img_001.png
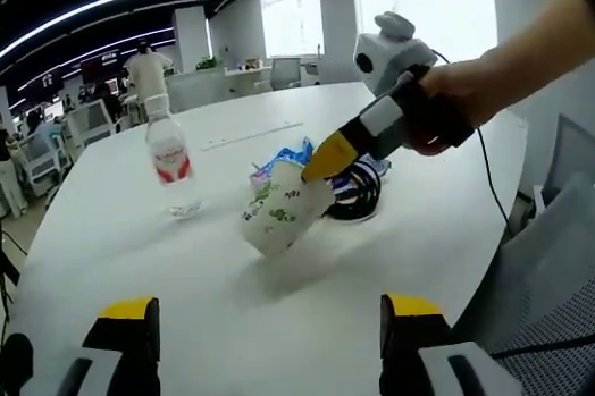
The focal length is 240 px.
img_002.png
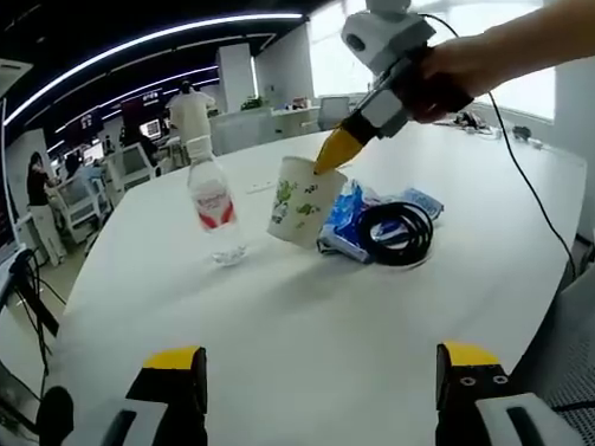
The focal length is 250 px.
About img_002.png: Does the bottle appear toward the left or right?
left
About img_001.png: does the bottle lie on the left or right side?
left
